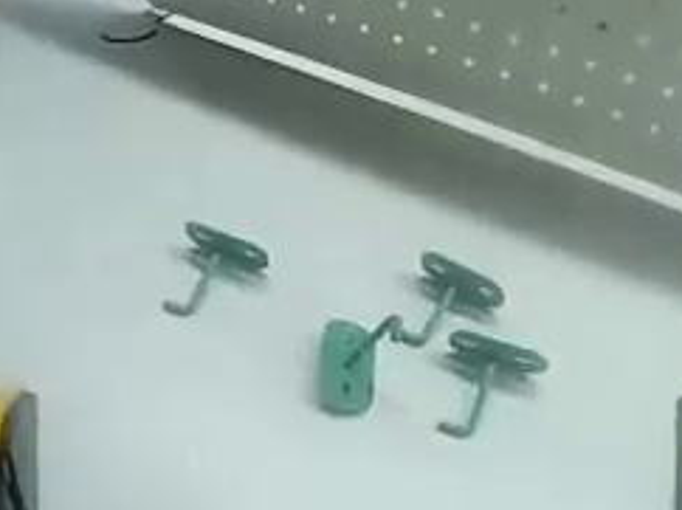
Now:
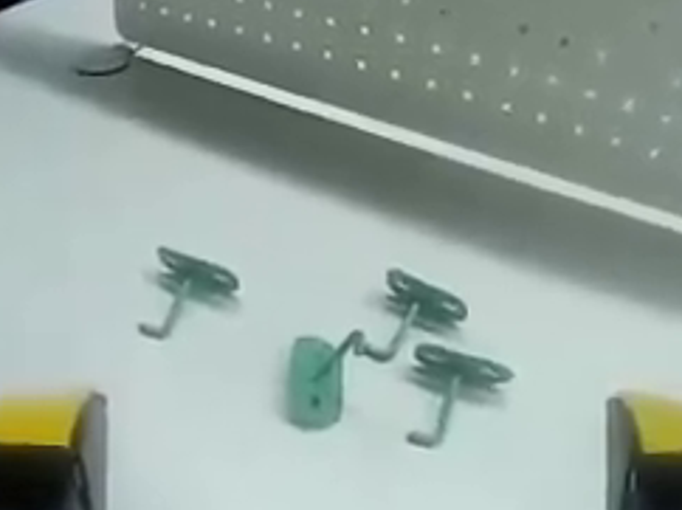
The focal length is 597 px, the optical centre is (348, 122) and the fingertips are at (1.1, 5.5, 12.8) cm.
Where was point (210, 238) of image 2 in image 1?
[239, 213]
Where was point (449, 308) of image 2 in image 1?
[486, 293]
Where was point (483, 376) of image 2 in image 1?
[518, 365]
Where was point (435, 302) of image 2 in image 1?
[472, 287]
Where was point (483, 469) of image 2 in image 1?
[516, 461]
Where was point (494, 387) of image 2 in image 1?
[528, 377]
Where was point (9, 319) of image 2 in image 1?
[27, 290]
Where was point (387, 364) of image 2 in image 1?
[421, 350]
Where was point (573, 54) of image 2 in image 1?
[612, 38]
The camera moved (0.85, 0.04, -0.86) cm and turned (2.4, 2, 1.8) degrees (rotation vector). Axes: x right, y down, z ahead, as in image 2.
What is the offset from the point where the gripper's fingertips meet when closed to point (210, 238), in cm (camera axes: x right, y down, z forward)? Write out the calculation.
Match in image 1: (239, 213)
Lens distortion: too large to triangulate
Depth by eye ≈ 32.0 cm
Right of the camera ≈ -7.7 cm
Down from the camera ≈ 6.4 cm
Offset = (right, down, depth) - fingertips = (-7.7, 6.4, 32.0) - (1.1, 5.5, 12.8) = (-8.8, 0.9, 19.2) cm
Would closing now pinch that exact spot? no
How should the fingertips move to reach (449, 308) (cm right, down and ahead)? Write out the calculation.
Match in image 1: (486, 293)
Lens distortion: too large to triangulate
Depth by eye ≈ 27.5 cm
Right of the camera ≈ 4.9 cm
Down from the camera ≈ 9.0 cm
Offset = (right, down, depth) - fingertips = (4.9, 9.0, 27.5) - (1.1, 5.5, 12.8) = (3.8, 3.5, 14.7) cm
Would closing now pinch that exact spot? no
